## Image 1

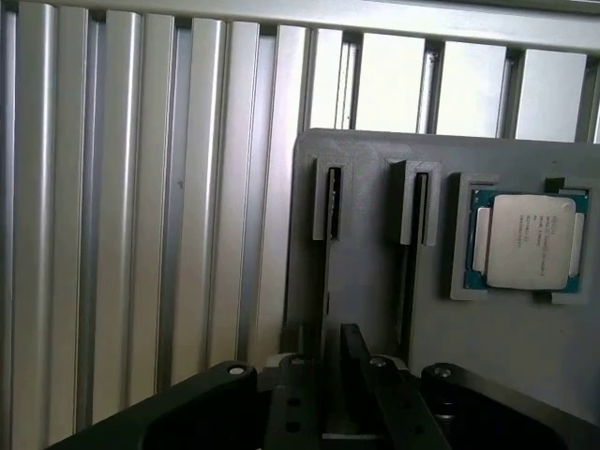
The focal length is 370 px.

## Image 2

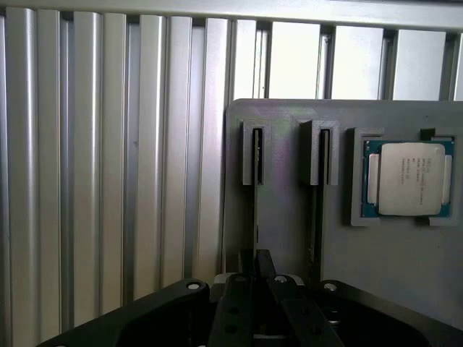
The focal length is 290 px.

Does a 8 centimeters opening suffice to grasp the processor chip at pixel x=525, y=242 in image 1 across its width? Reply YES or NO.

YES

